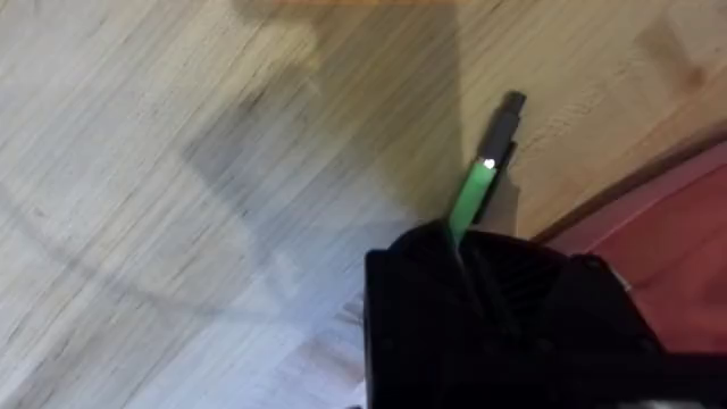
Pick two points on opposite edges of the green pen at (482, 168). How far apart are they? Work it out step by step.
Real span ≈ 1.3 cm
Edge pixels: (471, 164), (497, 175)
Apparent span = √((497 - 471)² + (175 - 164)²) = 28 px
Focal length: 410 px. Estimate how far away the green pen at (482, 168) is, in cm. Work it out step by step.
Depth = focal length × real span / apparent span = 410 × 1.3 / 28 = 19.0 cm
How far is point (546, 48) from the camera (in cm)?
18.0
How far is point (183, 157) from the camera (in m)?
0.172
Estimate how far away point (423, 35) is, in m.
0.169
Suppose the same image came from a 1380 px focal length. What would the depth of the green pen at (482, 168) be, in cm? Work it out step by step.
Depth = focal length × real span / apparent span = 1380 × 1.3 / 28 = 64.1 cm
